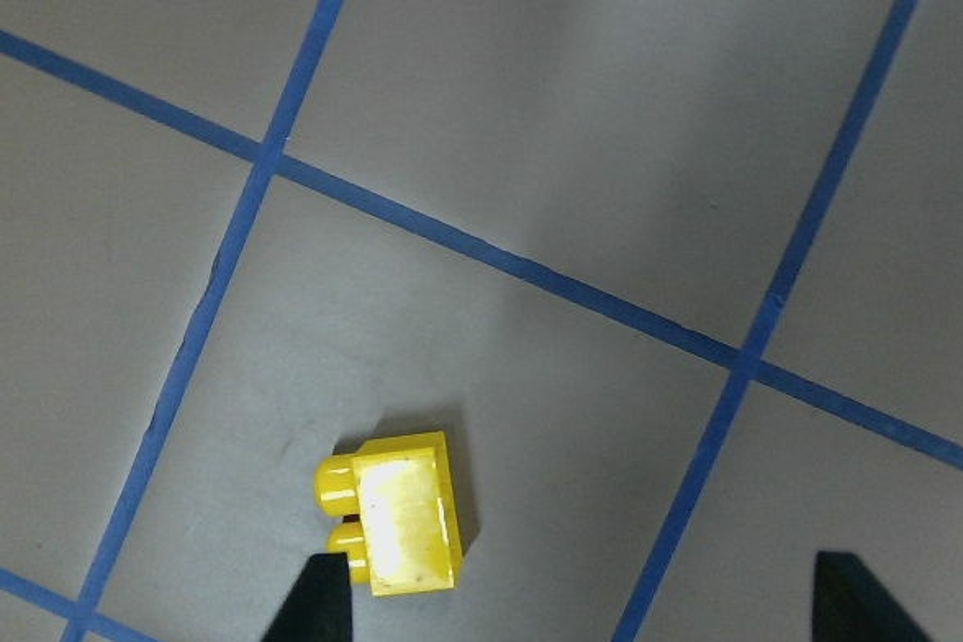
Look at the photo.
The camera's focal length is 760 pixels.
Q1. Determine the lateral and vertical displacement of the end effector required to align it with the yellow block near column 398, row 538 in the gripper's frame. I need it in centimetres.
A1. 6.9 centimetres to the left, 6.7 centimetres down

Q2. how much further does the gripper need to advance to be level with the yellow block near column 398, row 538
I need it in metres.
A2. Roughly 0.159 metres

